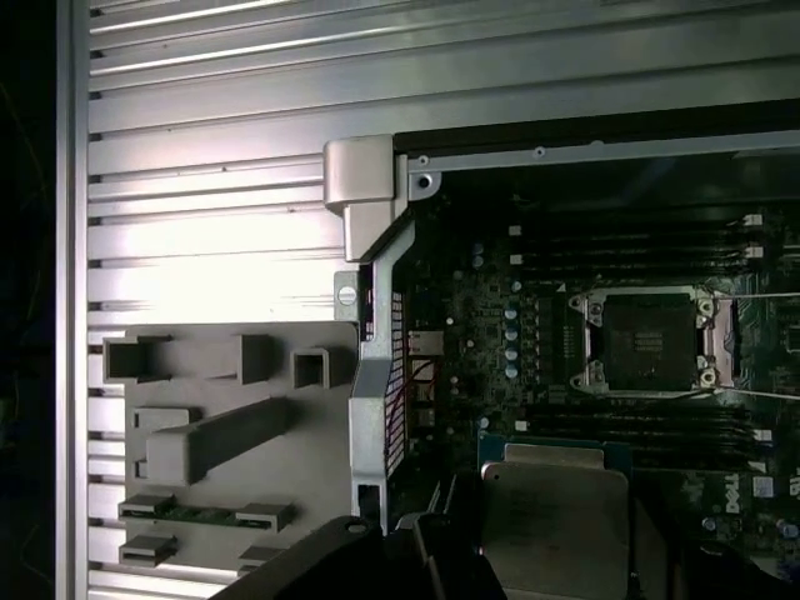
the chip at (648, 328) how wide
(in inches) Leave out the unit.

2.4

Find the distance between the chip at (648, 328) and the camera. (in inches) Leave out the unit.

13.2

